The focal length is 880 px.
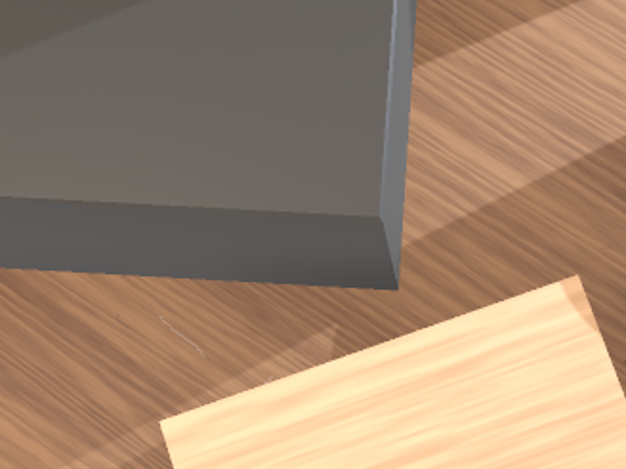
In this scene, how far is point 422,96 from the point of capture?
0.942 ft

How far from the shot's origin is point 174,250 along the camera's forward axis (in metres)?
0.238

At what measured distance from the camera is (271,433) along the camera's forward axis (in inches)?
9.07

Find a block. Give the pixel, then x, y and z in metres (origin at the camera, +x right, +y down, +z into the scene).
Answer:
(403, 452), at (0.023, 0.057, 0.225)

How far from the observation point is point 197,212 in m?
0.194

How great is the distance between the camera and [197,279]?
0.929 ft

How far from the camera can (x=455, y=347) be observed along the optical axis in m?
0.229

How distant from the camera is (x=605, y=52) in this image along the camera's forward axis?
0.282 meters

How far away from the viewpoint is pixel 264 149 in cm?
19.3
